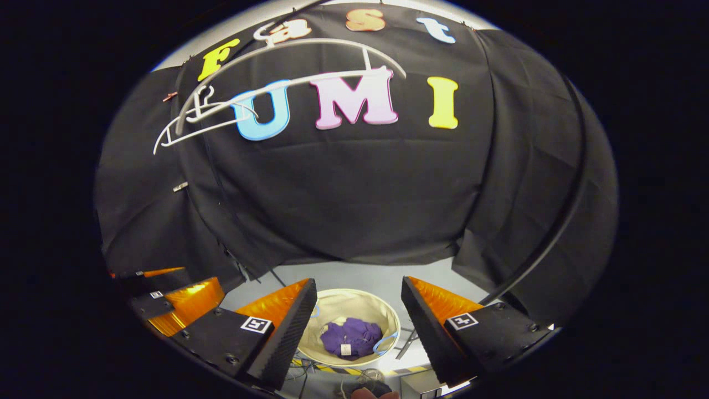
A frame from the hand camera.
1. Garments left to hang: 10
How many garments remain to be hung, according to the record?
According to the record, 10 garments remain to be hung.
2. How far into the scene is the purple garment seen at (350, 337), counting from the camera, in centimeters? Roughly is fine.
50 cm
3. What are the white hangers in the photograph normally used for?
They are normally used for hanging up clothes.
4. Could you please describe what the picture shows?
A wide-angle view shows two black and orange gripper fingers on either side of a round cream basket holding purple fabric, with white clothes hangers and colourful letters in front of a black curtain.
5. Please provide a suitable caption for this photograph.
A gripper is poised above a basket of fabric before a black curtain with colourful letters.
